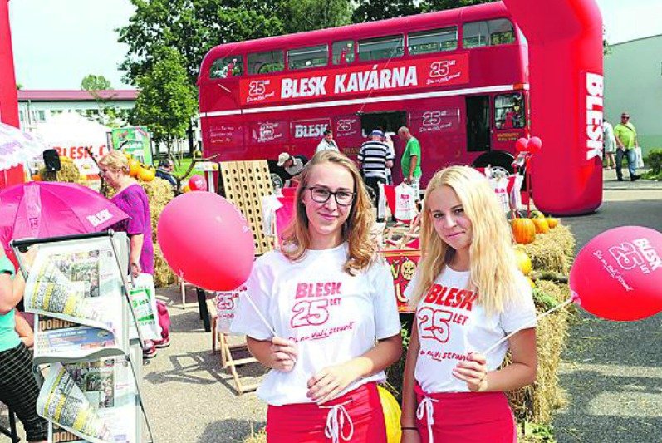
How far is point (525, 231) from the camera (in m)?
6.137
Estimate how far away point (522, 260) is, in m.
4.656
